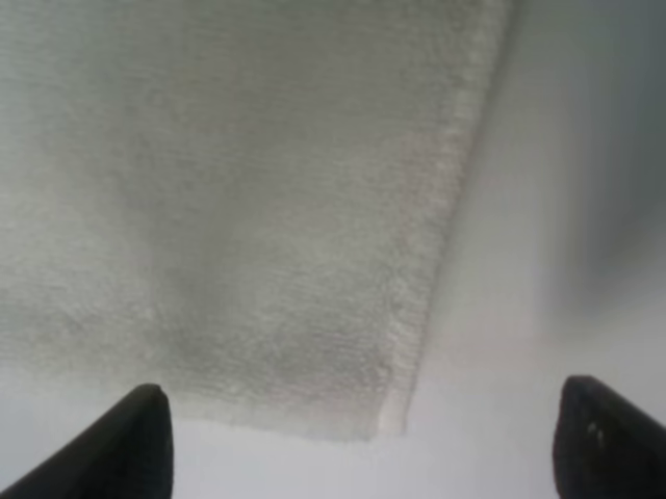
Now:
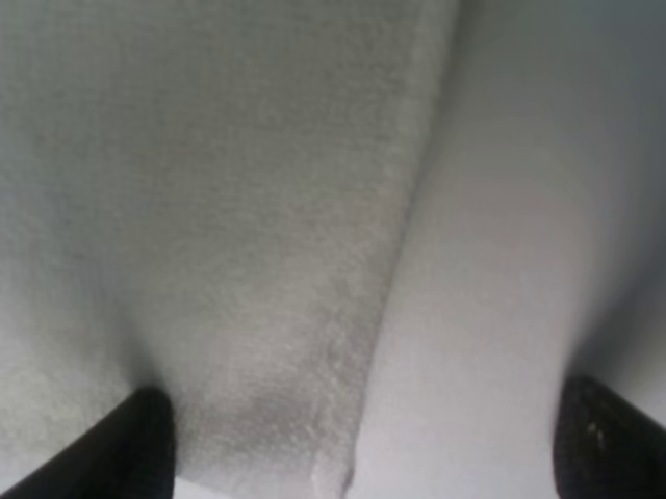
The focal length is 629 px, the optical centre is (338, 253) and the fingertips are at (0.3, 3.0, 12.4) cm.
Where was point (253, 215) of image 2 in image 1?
[331, 183]
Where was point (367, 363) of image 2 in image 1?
[430, 308]
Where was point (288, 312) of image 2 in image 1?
[354, 266]
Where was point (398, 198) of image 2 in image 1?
[453, 169]
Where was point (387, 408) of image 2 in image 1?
[448, 347]
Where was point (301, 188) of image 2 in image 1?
[372, 162]
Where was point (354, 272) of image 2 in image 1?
[414, 234]
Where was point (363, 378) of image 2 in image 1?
[426, 320]
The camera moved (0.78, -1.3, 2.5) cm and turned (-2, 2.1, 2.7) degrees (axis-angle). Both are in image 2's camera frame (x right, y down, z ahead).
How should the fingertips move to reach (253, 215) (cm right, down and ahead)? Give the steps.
Match in image 1: (331, 183)
Lens distortion: small
Corrected for the turn = (331, 183) rotated by (2, -2.1, -2.7) degrees = (304, 162)
Parallax in y = 162 - 215 = -53 px
Pixels from centre = 162 - 253 = -91 px
Depth = (focal length * move down - pixels from centre * move ahead) / parallax = (629 * (-1.3) - (-91) * 2.5) / (-53) = (-817.7 - (-227.5)) / (-53) = -590.2 / (-53) = 11.1 cm
Right of the camera = (x - centre x) * depth / focal length = (253 - 338) * 11.1 / 629 = -1.5 cm
Down from the camera = (y - centre y) * depth / focal length = (215 - 253) * 11.1 / 629 = -0.7 cm
Offset = (right, down, depth) - fingertips = (-1.5, -0.7, 11.1) - (0.3, 3.0, 12.4) = (-1.8, -3.7, -1.3) cm
Would closing now pinch that exact spot? no
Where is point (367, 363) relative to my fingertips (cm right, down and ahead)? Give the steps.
Match in image 1: (430, 308)
Lens distortion: small
Corrected for the turn = (430, 308) rotated by (2, -2.1, -2.7) degrees = (408, 282)
Parallax in y = 282 - 363 = -81 px
Pixels from centre = 282 - 253 = 29 px
Depth = (focal length * move down - pixels from centre * move ahead) / parallax = (629 * (-1.3) - 29 * 2.5) / (-81) = (-817.7 - 72.5) / (-81) = -890.2 / (-81) = 11.0 cm
Right of the camera = (x - centre x) * depth / focal length = (367 - 338) * 11.0 / 629 = 0.5 cm
Down from the camera = (y - centre y) * depth / focal length = (363 - 253) * 11.0 / 629 = 1.9 cm
Offset = (right, down, depth) - fingertips = (0.5, 1.9, 11.0) - (0.3, 3.0, 12.4) = (0.2, -1.1, -1.4) cm
Would closing now pinch that exact spot? maybe
